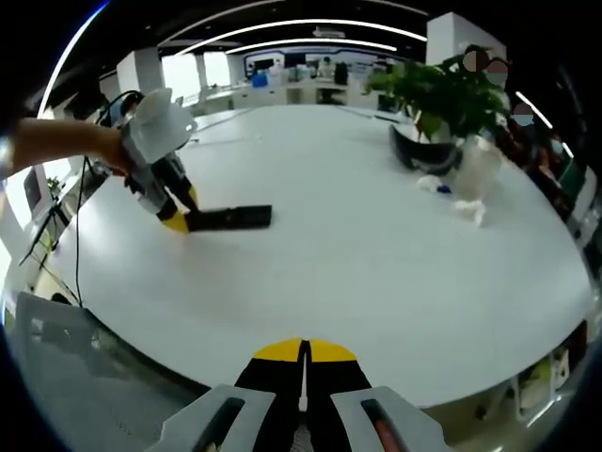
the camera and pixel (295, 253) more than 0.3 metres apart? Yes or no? no
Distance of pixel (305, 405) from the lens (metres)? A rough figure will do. 0.13 metres
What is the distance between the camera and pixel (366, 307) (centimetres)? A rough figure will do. 19 centimetres
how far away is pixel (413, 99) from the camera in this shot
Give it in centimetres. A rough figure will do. 32 centimetres
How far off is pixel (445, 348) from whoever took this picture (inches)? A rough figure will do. 6 inches
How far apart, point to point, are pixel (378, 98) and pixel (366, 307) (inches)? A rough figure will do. 106 inches
